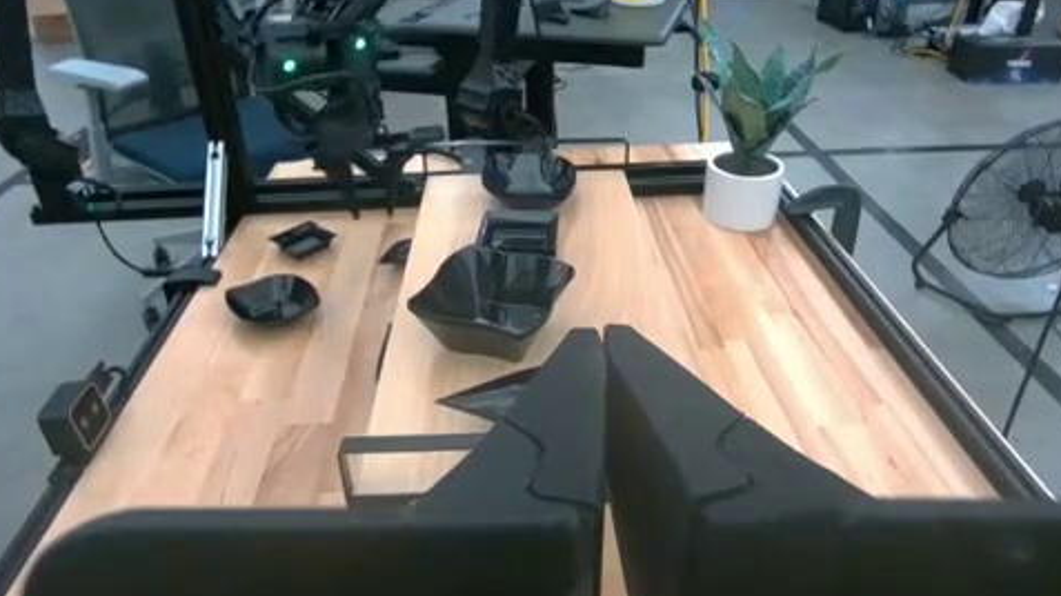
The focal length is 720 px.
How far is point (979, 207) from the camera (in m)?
2.093
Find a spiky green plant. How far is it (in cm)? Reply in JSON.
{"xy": [759, 98], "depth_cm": 82.7}
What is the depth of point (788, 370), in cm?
67.6
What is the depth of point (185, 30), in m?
0.848
